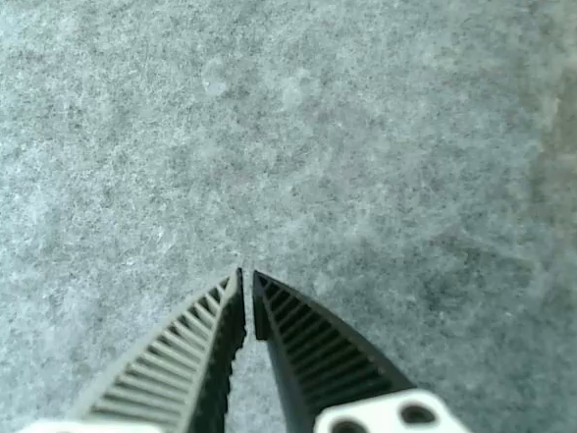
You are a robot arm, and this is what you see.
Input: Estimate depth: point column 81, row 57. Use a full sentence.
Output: The photo places point column 81, row 57 at a depth of 190 mm.
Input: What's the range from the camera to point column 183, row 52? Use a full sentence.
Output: The camera sees point column 183, row 52 at a depth of 179 mm.
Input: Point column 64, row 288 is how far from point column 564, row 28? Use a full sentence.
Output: In the real scene, point column 564, row 28 and point column 64, row 288 are separated by 203 mm, point to point.
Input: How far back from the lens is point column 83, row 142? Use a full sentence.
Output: Relative to the camera, point column 83, row 142 sits at a depth of 182 mm.
